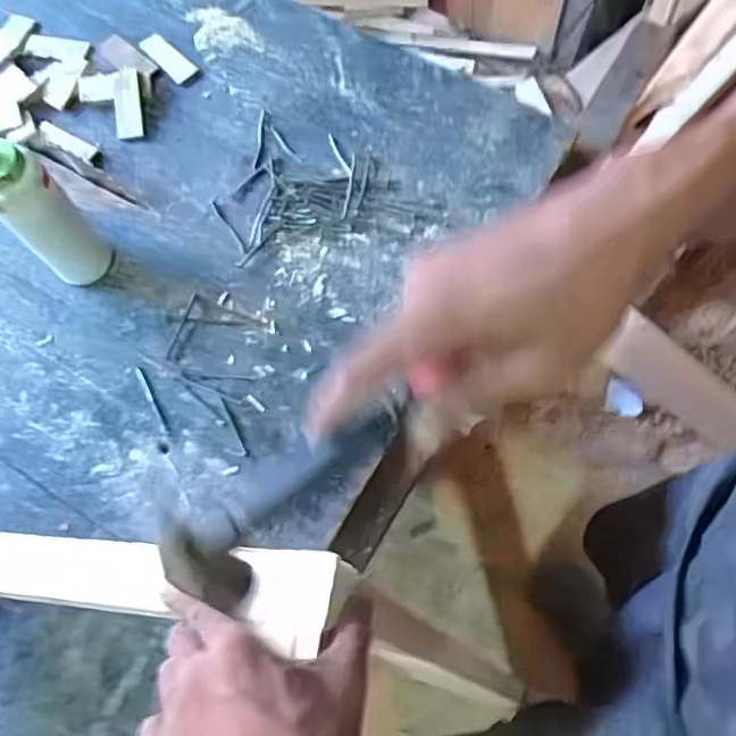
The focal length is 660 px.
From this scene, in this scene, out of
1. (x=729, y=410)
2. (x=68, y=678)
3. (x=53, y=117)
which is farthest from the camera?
(x=729, y=410)

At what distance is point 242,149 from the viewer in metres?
0.683

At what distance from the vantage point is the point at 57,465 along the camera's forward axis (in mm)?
575

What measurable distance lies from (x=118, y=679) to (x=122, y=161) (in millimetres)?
486

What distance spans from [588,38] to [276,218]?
1.129m

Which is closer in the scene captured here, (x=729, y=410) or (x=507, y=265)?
(x=507, y=265)

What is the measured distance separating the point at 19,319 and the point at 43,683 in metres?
0.320

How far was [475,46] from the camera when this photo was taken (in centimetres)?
148.3

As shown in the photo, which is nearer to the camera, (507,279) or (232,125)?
(507,279)

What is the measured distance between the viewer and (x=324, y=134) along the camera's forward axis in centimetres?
68.0

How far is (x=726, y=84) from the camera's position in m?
1.095

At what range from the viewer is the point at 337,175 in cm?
66.3

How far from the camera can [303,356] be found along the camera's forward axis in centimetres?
60.2

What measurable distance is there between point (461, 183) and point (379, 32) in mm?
1067

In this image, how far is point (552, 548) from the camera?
1.332 meters

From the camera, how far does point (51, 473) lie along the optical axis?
1.877 ft

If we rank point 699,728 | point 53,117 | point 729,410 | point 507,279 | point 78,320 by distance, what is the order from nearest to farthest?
point 507,279, point 699,728, point 78,320, point 53,117, point 729,410

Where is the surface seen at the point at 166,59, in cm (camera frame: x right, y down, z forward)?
(-21.7, -33.2, 71.0)

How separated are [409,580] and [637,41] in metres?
0.999

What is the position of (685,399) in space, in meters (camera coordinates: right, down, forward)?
(0.644, 0.063, 1.336)

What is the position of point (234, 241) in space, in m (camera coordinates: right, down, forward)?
(-0.130, -0.123, 0.641)

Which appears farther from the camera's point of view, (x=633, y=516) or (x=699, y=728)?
(x=633, y=516)

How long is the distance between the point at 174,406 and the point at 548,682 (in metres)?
1.008
